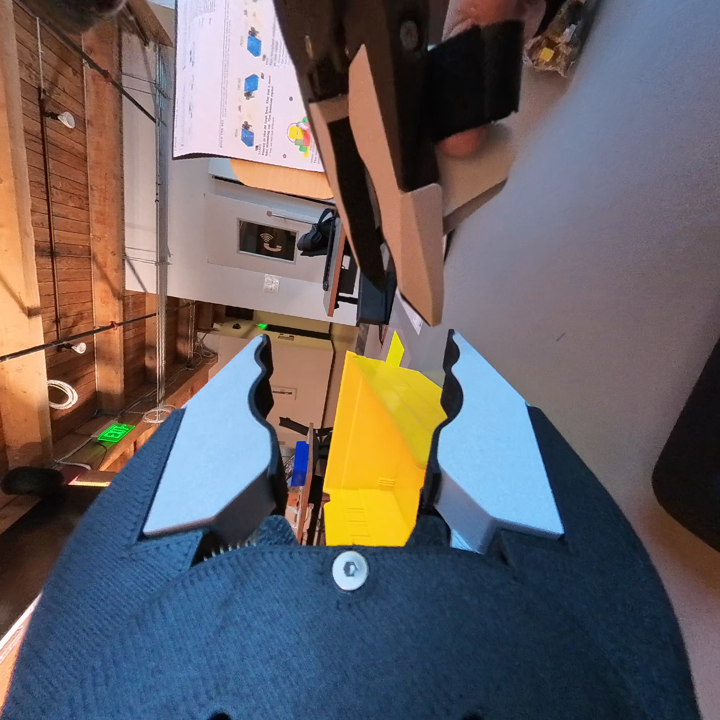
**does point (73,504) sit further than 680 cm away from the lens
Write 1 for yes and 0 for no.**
0

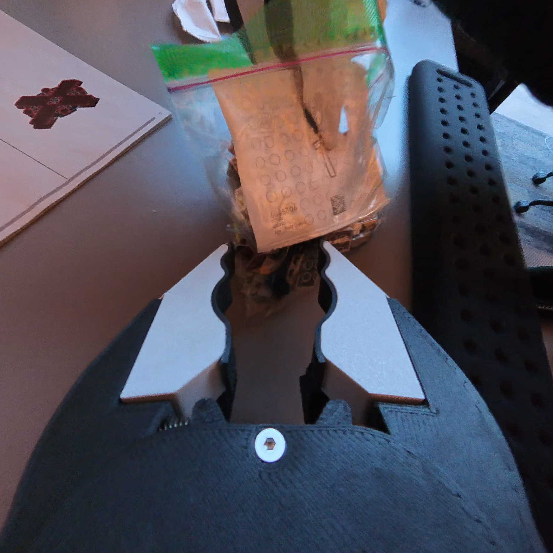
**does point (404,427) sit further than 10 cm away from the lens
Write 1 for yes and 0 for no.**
0

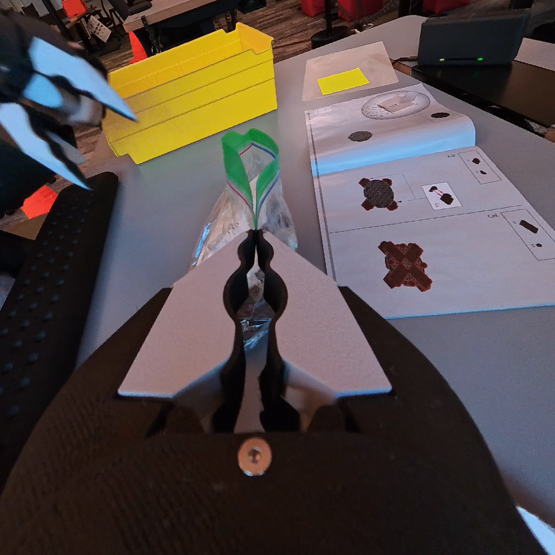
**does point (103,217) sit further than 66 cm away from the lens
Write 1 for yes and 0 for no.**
0

